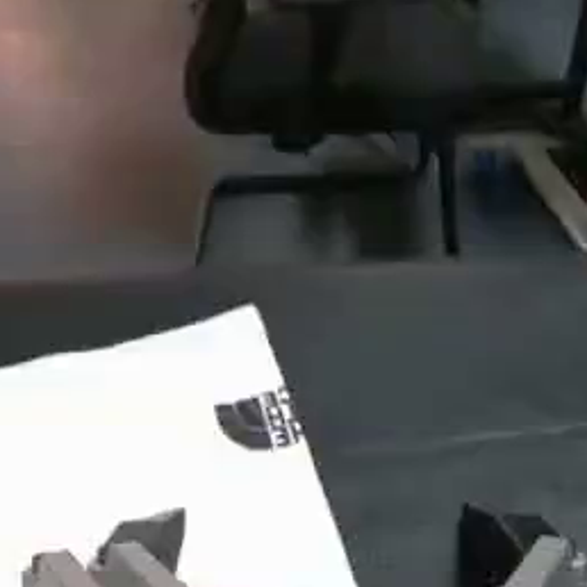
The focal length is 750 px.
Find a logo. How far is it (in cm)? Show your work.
Location: (258, 422)
Edges: (223, 434), (293, 415)
Size in pixels = sqrt((293 - 223)^2 + (434 - 415)^2) = 73 px
Actual size ≈ 2.5 cm
Distance = focal length * actual size / size in pixels = 750 * 2.5 / 73 = 25.7 cm
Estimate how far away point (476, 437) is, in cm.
24.7
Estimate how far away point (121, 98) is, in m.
2.494
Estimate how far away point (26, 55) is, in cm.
277.8
